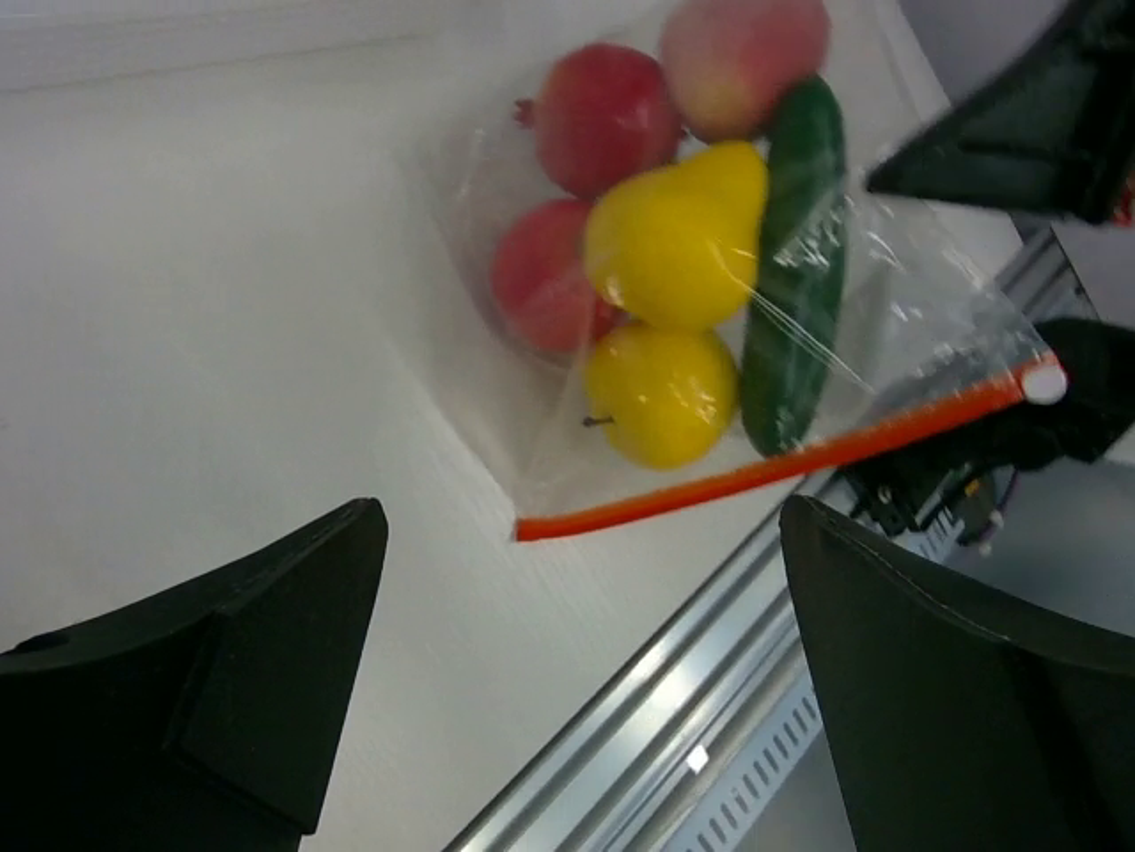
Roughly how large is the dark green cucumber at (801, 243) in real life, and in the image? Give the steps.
Physical size ≈ 17.2 cm
Opposite edges: (777, 453), (821, 81)
Size in pixels = √((821 - 777)² + (453 - 81)²) = 375 px
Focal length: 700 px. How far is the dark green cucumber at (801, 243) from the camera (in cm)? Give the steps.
Distance from the camera = focal length × physical size / size in pixels = 700 × 17.2 / 375 = 32.1 cm
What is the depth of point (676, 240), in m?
0.292
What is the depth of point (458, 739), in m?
0.349
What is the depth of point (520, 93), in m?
0.423
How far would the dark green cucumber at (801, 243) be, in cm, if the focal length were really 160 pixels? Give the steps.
Distance from the camera = focal length × physical size / size in pixels = 160 × 17.2 / 375 = 7.3 cm
